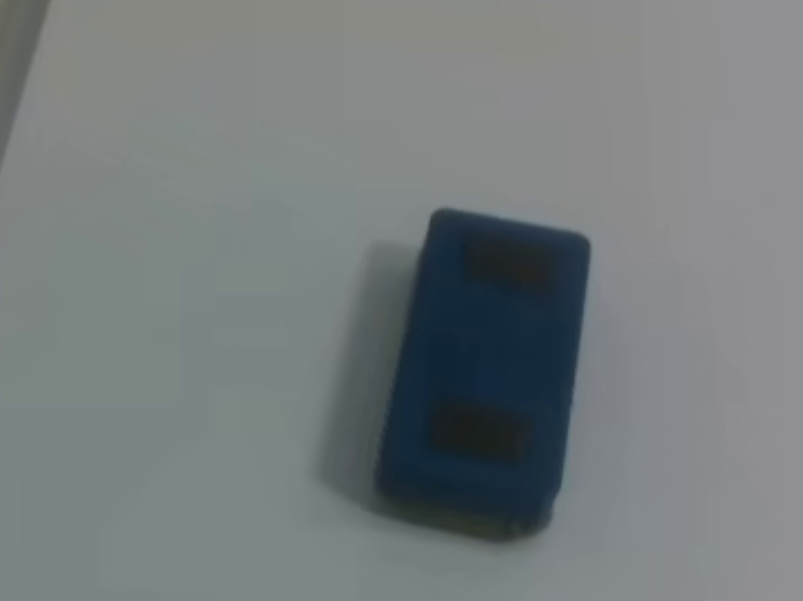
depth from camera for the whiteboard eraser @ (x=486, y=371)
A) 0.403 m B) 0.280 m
A)

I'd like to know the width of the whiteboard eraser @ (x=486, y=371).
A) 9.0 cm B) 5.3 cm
B)

